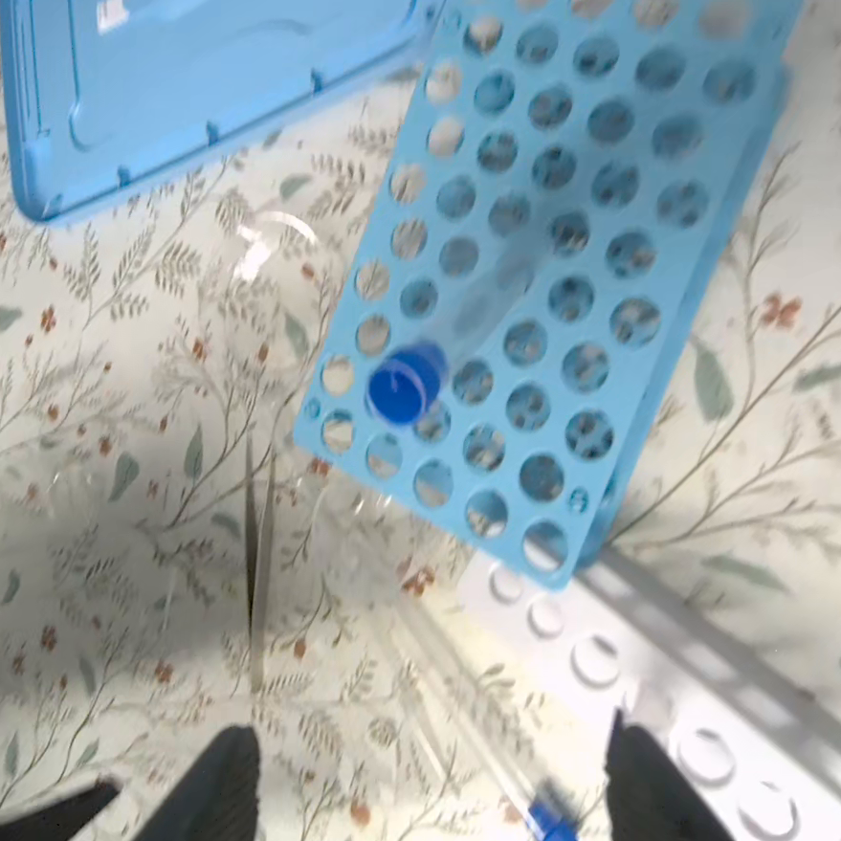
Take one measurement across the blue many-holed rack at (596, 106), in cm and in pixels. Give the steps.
Real span: about 13.0 cm
Edge pixels: (384, 183), (701, 298)
Span in the image = sqrt((701 - 384)^2 + (298 - 183)^2) = 337 px
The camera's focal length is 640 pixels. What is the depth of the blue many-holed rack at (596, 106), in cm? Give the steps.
Distance from the camera = focal length * real span / span in the image = 640 * 13.0 / 337 = 24.7 cm
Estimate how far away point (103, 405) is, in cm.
41.6
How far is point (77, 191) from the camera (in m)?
0.430
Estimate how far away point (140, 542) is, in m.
0.396
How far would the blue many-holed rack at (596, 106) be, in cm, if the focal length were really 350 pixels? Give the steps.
Distance from the camera = focal length * real span / span in the image = 350 * 13.0 / 337 = 13.5 cm
